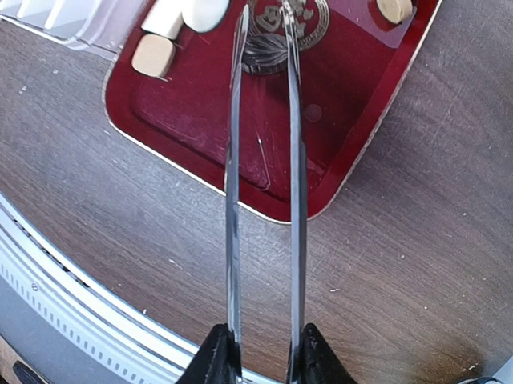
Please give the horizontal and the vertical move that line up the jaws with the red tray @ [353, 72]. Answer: 2 inches to the right / 4 inches up
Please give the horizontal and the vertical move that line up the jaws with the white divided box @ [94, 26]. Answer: 4 inches to the left / 5 inches up
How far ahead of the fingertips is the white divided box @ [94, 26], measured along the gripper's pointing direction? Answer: 3 inches
